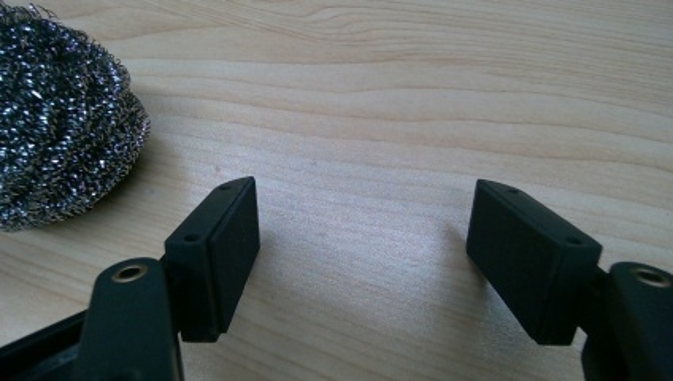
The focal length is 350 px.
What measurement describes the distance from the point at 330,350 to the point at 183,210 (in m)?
0.063

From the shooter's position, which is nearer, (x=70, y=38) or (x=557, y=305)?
(x=557, y=305)

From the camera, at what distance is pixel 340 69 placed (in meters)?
0.143

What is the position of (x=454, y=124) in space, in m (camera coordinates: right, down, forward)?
(0.045, -0.025, 0.130)

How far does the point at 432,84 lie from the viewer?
13.9 centimetres

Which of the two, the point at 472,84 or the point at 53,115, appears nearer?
the point at 53,115

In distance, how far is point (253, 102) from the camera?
133 millimetres

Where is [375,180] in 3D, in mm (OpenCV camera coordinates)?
(13, -3, 118)

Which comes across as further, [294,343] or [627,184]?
[627,184]

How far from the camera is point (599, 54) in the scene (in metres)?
0.149

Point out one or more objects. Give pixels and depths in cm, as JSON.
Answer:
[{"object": "scourer", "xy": [57, 119], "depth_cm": 8.2}]

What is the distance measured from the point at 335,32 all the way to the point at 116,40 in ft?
0.315

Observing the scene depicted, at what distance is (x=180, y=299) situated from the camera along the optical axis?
0.065 m

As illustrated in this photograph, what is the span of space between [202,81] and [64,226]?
71mm

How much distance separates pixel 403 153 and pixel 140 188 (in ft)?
0.298

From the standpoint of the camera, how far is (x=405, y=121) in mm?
130

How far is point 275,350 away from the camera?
0.302 ft

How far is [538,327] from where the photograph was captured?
0.068 meters
